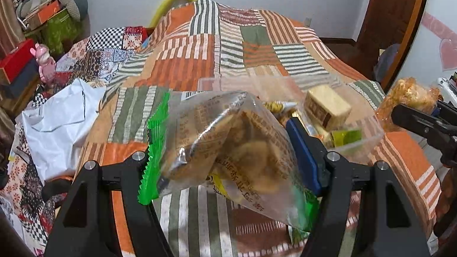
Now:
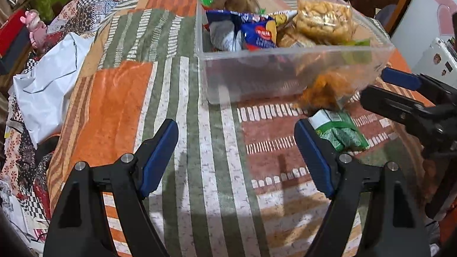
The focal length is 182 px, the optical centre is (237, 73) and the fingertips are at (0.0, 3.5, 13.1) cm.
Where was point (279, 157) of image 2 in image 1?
[261, 238]
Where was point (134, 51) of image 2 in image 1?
[141, 133]
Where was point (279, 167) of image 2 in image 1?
[261, 245]
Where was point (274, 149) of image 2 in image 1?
[258, 230]
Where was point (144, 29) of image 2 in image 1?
[149, 109]
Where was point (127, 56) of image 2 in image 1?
[134, 136]
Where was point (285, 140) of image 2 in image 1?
[269, 224]
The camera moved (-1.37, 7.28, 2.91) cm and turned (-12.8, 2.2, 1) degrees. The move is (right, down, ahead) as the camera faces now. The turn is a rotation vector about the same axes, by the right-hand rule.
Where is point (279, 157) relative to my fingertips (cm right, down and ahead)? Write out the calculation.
Match in image 1: (261, 238)
Lens distortion: too large to triangulate
Depth ~ 14.9 cm
Right of the camera ~ 3.8 cm
Down from the camera ~ 7.6 cm
Offset = (right, down, depth) - fingertips = (3.8, 7.6, 14.9) - (0.0, 3.5, 13.1) = (3.8, 4.1, 1.8) cm
Would the fingertips close on that exact spot? no
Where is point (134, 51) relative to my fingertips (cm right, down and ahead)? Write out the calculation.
Match in image 1: (141, 133)
Lens distortion: too large to triangulate
Depth ~ 23.2 cm
Right of the camera ~ -14.8 cm
Down from the camera ~ -3.1 cm
Offset = (right, down, depth) - fingertips = (-14.8, -3.1, 23.2) - (0.0, 3.5, 13.1) = (-14.8, -6.6, 10.1) cm
Would the fingertips close on that exact spot? no
